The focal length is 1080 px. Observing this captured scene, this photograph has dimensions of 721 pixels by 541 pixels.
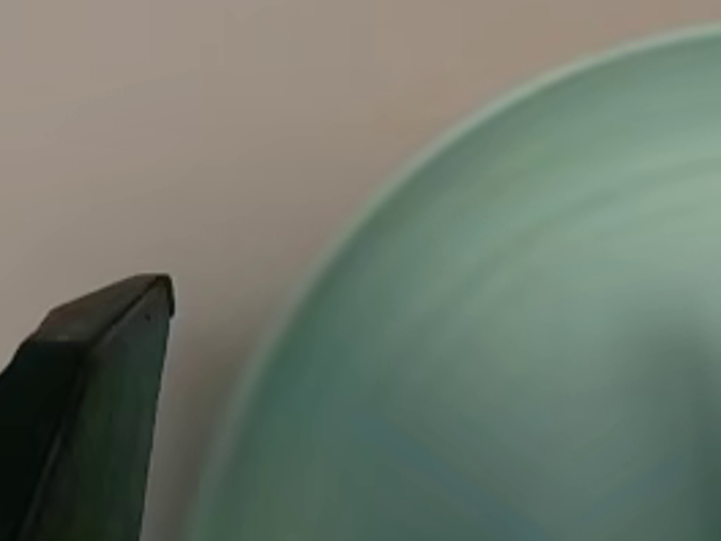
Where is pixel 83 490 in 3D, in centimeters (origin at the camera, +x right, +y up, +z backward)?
(-2.3, -1.8, -8.9)

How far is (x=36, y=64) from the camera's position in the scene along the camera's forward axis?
0.632 feet

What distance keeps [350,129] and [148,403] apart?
0.09 m

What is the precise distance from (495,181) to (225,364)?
5.5cm

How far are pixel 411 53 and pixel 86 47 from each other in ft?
0.19

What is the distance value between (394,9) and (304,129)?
3.0 centimetres

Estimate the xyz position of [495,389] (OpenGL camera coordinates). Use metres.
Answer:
(0.021, -0.018, -0.168)

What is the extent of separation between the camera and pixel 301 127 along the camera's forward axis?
187mm

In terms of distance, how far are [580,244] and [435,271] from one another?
0.99 inches

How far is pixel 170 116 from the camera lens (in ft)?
0.62

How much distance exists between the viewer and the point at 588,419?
0.17 m

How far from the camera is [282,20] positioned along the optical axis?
0.645 feet

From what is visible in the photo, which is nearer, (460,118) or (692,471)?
(692,471)

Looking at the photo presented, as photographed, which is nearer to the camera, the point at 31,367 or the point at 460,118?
the point at 31,367

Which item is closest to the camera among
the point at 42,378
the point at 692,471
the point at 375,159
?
the point at 42,378

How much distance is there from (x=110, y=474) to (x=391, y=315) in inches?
3.06

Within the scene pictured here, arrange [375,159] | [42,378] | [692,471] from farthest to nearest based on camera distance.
[375,159]
[692,471]
[42,378]

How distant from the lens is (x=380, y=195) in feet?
0.55

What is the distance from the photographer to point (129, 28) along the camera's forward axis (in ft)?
0.64

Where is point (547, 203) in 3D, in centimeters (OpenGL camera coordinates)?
(3.2, 1.2, -18.2)

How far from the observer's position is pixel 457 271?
0.577 feet

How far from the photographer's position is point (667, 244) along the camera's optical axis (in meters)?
0.18
